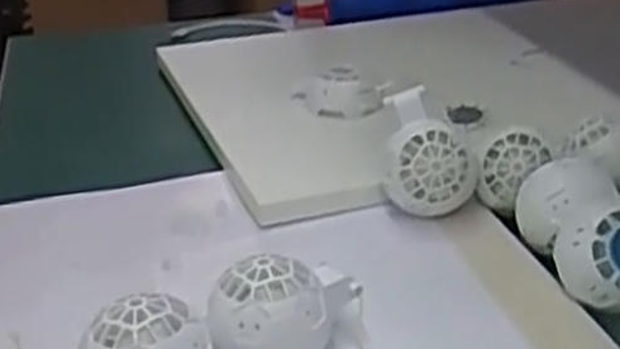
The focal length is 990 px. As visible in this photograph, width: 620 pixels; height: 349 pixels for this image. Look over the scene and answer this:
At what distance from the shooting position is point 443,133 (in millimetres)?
617

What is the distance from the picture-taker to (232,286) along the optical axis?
49.1 centimetres

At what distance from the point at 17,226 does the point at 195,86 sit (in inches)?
14.57

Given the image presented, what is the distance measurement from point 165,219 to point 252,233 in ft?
0.189

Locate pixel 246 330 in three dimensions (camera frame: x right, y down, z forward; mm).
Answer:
(-31, 76, 488)

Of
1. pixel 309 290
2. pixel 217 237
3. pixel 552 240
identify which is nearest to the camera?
pixel 309 290

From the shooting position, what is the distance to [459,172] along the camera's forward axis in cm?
62.3

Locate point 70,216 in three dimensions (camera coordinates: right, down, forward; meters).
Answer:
(-0.163, 0.029, 0.689)

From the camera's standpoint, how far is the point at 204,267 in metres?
0.637

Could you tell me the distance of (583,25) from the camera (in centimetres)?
89.1

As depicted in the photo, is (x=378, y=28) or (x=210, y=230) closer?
(x=210, y=230)

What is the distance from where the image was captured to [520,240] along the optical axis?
0.625m

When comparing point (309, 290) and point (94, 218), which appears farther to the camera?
point (94, 218)

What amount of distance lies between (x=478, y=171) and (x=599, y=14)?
0.335 m

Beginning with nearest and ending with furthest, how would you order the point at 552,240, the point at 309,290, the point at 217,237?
1. the point at 309,290
2. the point at 552,240
3. the point at 217,237

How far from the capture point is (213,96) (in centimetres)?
103.4

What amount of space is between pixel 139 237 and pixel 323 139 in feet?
0.679

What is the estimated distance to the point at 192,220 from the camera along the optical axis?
2.139 ft

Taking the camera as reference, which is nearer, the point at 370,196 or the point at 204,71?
the point at 370,196

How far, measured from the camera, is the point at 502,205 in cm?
63.7

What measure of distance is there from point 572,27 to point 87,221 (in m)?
0.478

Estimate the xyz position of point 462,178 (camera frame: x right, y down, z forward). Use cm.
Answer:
(9.7, 0.3, 62.6)

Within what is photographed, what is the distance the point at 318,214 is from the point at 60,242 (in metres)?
0.169
